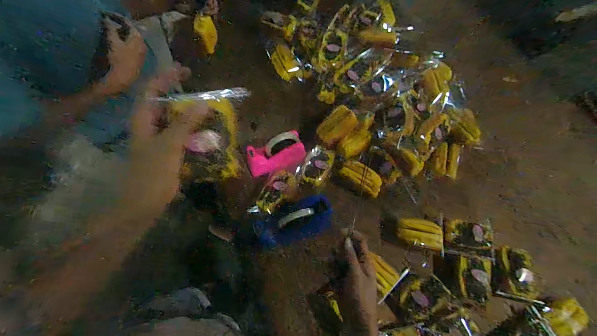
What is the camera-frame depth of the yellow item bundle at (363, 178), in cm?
72.8
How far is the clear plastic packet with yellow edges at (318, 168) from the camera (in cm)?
72.2
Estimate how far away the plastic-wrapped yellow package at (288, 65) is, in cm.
85.7
